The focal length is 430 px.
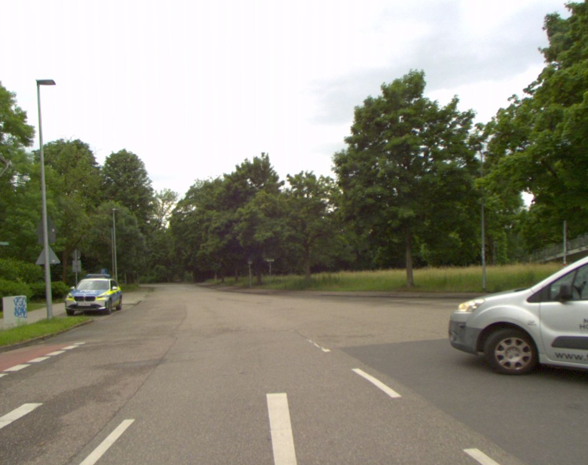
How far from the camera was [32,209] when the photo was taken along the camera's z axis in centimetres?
3322

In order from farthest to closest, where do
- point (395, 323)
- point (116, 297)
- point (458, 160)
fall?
point (458, 160) → point (116, 297) → point (395, 323)

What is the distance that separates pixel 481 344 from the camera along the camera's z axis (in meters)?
6.00

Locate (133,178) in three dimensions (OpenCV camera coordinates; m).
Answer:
(-25.07, -8.25, 65.41)

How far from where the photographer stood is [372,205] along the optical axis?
75.4ft

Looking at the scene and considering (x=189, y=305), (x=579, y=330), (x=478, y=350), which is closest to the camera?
(x=579, y=330)

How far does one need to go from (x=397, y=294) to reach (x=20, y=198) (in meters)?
30.5

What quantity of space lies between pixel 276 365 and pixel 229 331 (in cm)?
455

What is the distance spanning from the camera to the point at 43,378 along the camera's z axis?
22.4 feet

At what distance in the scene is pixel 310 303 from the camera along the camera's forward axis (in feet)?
70.2

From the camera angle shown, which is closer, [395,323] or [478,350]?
[478,350]

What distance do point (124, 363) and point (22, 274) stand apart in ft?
83.3

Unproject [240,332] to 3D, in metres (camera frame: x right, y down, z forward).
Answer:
(-1.48, 2.69, 11.17)

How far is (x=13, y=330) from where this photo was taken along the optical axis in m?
12.1

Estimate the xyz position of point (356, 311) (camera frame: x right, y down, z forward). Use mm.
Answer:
(2265, 3013, 16259)

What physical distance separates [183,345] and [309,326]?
3.87 meters

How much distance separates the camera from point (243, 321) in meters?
14.0

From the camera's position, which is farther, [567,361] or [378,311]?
[378,311]

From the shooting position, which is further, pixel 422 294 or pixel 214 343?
pixel 422 294

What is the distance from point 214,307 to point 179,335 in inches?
364

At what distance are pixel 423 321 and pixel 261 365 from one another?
661cm

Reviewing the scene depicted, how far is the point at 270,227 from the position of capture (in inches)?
1259

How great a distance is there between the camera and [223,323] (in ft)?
44.4
